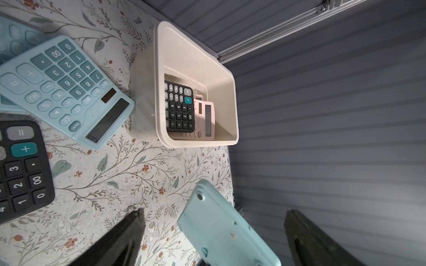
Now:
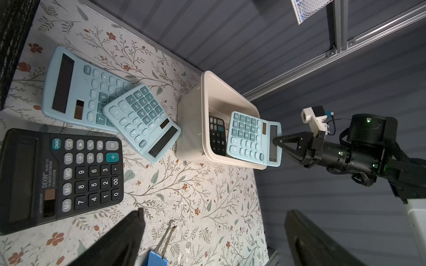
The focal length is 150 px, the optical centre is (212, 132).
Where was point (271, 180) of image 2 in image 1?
[245, 148]
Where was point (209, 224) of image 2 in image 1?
[176, 200]
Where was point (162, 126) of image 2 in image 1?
[104, 100]
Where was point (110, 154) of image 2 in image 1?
[20, 145]
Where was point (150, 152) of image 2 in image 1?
[88, 136]
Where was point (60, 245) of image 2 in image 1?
out of view
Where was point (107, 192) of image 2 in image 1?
[23, 196]
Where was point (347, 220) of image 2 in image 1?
[306, 184]
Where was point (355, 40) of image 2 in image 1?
out of view
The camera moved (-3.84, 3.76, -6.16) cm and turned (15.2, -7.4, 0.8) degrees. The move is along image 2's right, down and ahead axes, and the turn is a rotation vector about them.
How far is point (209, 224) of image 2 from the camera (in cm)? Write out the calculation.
Same point in image 1: (176, 200)
Lens distortion: small, but non-square pixels can throw off triangulation
Depth ≈ 43.1 cm
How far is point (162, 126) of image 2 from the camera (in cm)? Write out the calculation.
Same point in image 1: (104, 100)
Lens distortion: small
With the camera's turn undone = (104, 100) rotated by (-15.2, 7.4, -0.8) degrees = (133, 142)
Disparity in x = 133 - 162 = -29 px
Pixels from centre = 133 - 212 = -79 px
Depth = (focal length * move right - pixels from centre * move ahead) / disparity = (150 * (-3.84) - (-79) * (-6.16)) / (-29) = (-576 - 486.64) / (-29) = -1062.64 / (-29) = 36.6 cm
